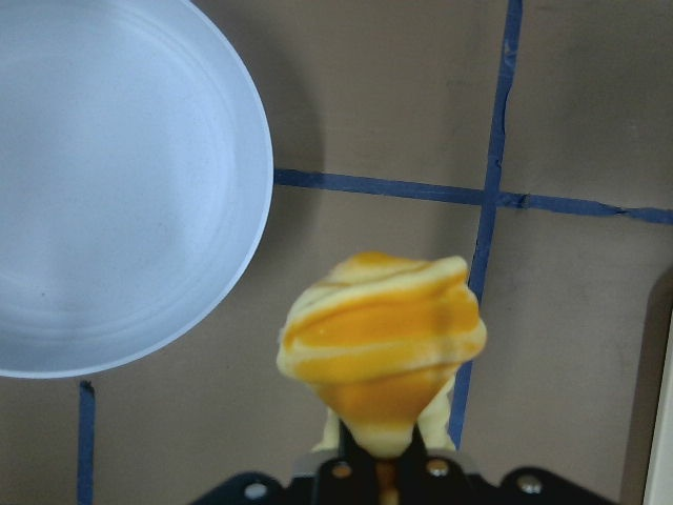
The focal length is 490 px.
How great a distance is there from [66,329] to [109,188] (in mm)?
88

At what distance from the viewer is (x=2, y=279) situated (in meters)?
0.288

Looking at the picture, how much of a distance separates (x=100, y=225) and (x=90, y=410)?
0.402 ft

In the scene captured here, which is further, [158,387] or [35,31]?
[158,387]

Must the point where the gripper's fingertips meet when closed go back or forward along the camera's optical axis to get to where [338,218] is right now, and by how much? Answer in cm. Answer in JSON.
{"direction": "forward", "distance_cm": 15.3}

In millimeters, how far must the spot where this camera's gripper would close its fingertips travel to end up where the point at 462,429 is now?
207

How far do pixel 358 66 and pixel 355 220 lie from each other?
9.4 centimetres

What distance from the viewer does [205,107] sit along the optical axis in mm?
290

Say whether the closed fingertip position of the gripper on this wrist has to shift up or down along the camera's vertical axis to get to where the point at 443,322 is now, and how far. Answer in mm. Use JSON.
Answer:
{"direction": "up", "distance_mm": 40}

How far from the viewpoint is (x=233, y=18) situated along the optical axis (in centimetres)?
29.1

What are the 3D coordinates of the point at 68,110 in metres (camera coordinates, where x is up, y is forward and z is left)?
(0.084, 0.288, 0.159)

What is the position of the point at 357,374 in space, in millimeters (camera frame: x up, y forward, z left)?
(-29, 117, -4)

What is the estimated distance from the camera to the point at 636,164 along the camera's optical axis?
1.058ft

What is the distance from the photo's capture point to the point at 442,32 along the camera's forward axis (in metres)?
0.301

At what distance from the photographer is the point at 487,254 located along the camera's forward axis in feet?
1.062

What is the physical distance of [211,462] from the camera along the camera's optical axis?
331mm

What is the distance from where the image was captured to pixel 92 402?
1.044ft

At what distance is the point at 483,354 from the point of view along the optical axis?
33.4 centimetres

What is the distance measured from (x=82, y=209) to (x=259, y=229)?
11.2 cm

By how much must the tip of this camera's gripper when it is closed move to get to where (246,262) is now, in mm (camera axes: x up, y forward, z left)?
(52, 120, 64)

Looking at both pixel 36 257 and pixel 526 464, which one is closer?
pixel 36 257

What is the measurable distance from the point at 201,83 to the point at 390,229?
0.474 feet

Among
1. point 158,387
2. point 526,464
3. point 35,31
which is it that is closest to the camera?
point 35,31

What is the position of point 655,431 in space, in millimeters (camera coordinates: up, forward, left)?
(-129, 349, -228)

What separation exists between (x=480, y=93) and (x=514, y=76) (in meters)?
0.024

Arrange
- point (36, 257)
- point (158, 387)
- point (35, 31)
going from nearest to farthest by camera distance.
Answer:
point (35, 31) → point (36, 257) → point (158, 387)
